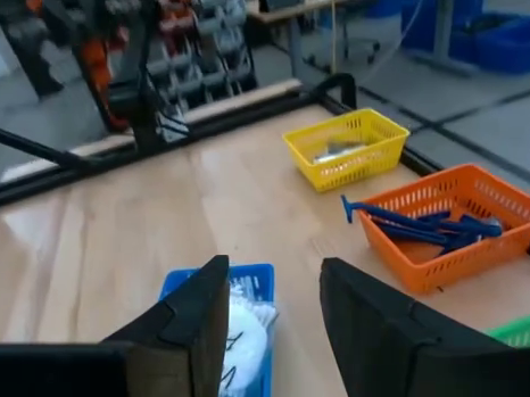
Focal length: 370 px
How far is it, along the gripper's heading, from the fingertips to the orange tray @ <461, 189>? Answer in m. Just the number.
0.309
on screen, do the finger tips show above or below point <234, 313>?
above
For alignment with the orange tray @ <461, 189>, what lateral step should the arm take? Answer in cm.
right 24.9
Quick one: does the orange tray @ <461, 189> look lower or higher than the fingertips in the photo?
higher
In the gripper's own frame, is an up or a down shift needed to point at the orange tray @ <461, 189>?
down
